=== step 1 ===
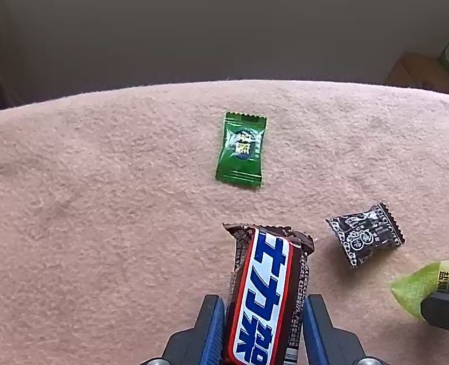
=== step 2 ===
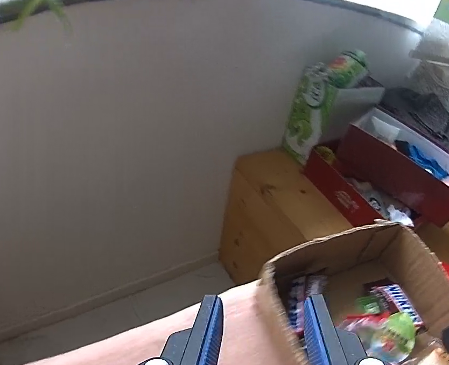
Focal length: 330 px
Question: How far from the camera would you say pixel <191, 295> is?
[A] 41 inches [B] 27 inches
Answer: [A] 41 inches

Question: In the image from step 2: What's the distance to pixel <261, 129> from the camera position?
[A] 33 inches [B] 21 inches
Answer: [A] 33 inches

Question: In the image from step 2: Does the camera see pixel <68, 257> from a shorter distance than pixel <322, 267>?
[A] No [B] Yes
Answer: [A] No

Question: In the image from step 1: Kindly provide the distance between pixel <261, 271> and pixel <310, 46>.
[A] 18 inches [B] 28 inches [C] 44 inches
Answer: [B] 28 inches

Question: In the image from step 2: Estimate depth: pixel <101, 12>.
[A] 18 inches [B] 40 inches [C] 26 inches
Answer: [A] 18 inches

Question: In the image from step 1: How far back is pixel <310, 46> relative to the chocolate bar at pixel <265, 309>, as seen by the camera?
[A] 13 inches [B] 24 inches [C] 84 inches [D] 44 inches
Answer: [B] 24 inches

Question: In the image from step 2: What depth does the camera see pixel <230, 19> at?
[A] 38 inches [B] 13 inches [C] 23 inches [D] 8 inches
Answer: [C] 23 inches

